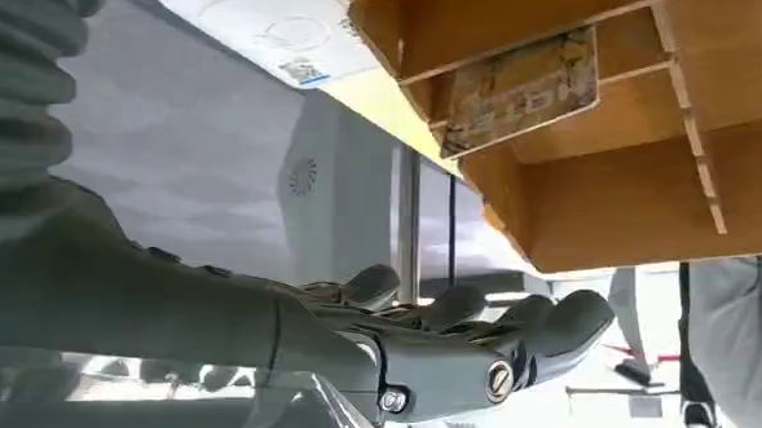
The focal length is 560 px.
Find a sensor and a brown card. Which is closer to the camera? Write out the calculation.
Sensor: at (269, 0), depth ≈ 24.7 cm
Brown card: at (520, 92), depth ≈ 17.4 cm
Comparison: 17.4 < 24.7
Closer to the camera: brown card
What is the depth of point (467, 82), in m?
0.198
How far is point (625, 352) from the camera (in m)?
3.535
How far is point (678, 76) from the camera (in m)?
0.188
